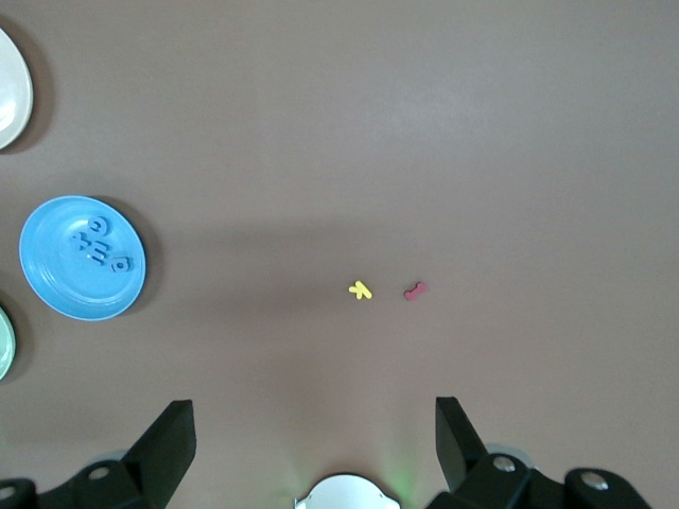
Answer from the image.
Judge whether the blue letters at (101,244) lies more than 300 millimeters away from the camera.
Yep.

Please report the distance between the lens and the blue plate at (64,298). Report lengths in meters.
0.651 meters.

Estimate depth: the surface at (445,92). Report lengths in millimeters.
574 millimeters.

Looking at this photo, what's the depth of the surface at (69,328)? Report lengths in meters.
0.683 meters.

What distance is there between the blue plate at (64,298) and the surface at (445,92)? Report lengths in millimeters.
665 millimeters.

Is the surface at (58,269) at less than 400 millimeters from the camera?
Nope.

